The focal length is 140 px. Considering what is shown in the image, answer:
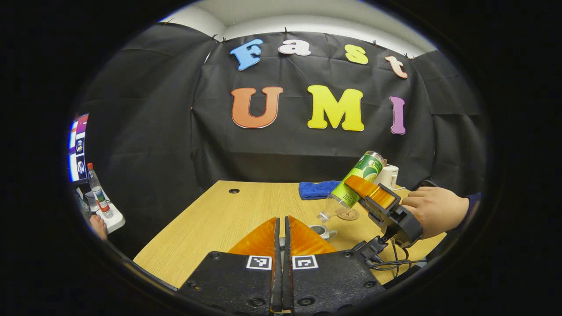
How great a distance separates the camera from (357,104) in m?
0.682

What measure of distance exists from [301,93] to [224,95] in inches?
18.59

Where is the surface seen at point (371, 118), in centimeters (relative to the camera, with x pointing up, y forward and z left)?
(29.7, 68.0, -55.4)

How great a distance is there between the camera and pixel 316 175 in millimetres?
766

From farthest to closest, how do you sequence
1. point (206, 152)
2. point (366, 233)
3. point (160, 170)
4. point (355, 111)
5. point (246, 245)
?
1. point (206, 152)
2. point (355, 111)
3. point (160, 170)
4. point (366, 233)
5. point (246, 245)

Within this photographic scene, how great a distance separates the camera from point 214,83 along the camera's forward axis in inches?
27.65

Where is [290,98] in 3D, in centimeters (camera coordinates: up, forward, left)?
(41.5, 73.3, -6.0)

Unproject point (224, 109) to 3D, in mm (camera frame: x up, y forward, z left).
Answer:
(358, 736, 333)

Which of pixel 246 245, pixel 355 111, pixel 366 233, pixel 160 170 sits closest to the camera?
pixel 246 245

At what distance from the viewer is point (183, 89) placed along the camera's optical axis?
0.587 meters

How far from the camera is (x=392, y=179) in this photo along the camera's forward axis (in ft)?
1.651

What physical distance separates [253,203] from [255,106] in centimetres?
59.4

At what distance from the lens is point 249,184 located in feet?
2.408

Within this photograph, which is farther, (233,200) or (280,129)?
(280,129)

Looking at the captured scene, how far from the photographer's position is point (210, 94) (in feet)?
2.320

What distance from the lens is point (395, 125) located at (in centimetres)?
63.8

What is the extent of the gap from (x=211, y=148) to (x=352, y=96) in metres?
0.922

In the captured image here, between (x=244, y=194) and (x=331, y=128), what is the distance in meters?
0.601

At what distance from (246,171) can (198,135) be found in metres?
0.391

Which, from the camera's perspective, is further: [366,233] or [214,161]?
[214,161]

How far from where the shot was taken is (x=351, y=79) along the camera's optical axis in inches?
26.07

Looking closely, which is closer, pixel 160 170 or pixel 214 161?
pixel 160 170

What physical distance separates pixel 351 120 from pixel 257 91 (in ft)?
1.926
